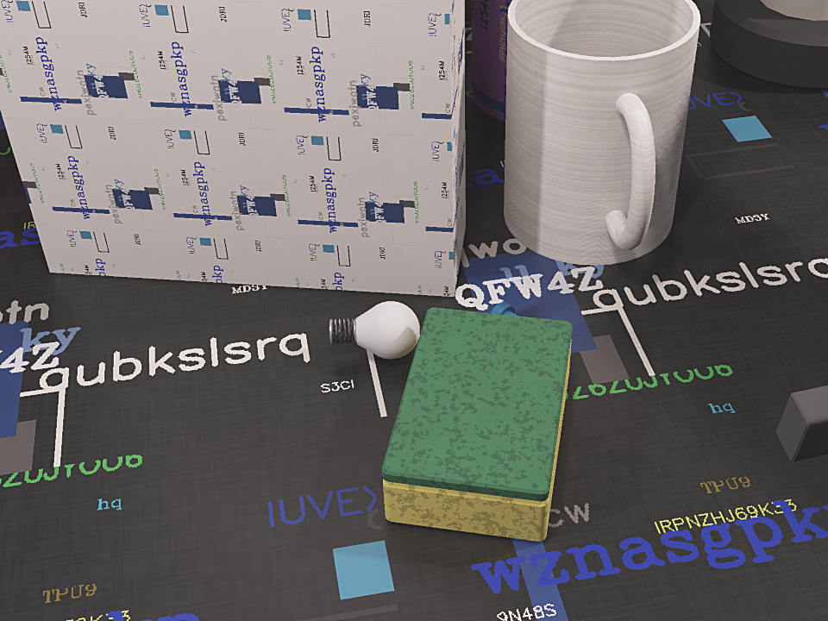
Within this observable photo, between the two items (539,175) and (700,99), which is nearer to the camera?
(539,175)

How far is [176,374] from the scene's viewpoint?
0.528 metres

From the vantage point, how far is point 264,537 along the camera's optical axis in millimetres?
456

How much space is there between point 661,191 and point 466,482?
0.203 metres

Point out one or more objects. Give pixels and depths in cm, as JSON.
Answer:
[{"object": "sponge", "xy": [479, 424], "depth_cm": 45.6}]

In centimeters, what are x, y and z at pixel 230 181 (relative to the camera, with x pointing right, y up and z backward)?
(-8.4, 5.9, -53.4)

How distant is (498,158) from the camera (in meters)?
0.651

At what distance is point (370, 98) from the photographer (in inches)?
19.49

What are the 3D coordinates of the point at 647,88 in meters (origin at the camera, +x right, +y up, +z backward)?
(0.103, 0.098, -0.515)

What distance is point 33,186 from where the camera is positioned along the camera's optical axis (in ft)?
1.808

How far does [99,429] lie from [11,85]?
0.157 meters

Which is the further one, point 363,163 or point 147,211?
point 147,211

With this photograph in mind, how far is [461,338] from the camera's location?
1.621 ft

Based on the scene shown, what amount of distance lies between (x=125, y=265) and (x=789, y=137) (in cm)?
37.1

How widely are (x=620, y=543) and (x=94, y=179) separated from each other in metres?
0.289

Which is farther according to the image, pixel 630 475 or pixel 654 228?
pixel 654 228

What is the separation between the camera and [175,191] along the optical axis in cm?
54.2

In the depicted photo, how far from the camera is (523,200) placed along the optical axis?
574 mm
